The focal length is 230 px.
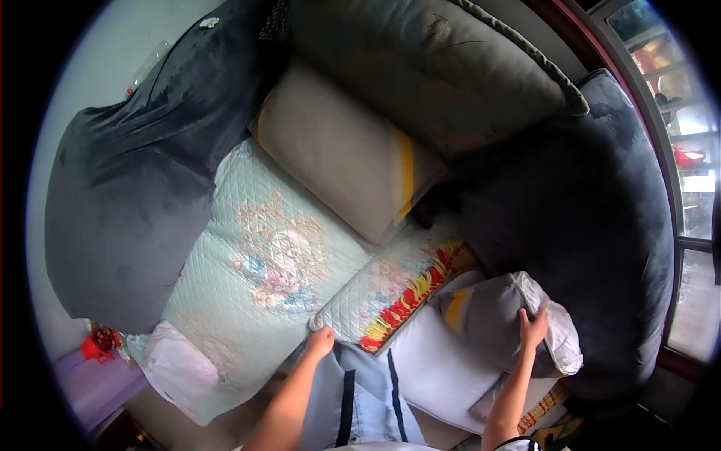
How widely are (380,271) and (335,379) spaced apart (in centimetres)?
37.1

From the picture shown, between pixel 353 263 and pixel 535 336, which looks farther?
pixel 353 263

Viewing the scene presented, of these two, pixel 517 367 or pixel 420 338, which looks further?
pixel 420 338

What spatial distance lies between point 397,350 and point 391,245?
1.166 ft

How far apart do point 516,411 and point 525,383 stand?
0.073 meters

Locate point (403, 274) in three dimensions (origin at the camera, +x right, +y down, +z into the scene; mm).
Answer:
(81, 136, 743)

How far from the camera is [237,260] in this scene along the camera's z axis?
69.8 centimetres

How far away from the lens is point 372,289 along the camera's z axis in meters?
0.743

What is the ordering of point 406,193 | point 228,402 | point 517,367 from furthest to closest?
point 228,402
point 406,193
point 517,367

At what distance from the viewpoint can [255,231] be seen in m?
0.690

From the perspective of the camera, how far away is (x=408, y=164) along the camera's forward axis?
587 mm

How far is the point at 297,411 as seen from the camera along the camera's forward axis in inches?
11.88

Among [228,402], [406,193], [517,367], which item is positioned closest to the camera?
[517,367]

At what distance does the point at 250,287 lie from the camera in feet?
2.369

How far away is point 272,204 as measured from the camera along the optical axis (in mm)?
702

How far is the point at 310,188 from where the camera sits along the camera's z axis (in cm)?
66.8

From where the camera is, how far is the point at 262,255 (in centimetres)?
70.9

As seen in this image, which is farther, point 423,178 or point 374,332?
point 374,332

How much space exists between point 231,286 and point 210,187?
36.5cm

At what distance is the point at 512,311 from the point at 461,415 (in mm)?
685

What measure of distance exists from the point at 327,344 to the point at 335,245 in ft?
1.021

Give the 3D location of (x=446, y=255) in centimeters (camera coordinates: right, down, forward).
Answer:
(22.1, 7.3, 73.6)

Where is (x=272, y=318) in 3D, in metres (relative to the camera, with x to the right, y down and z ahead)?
(-0.383, 0.308, 0.733)
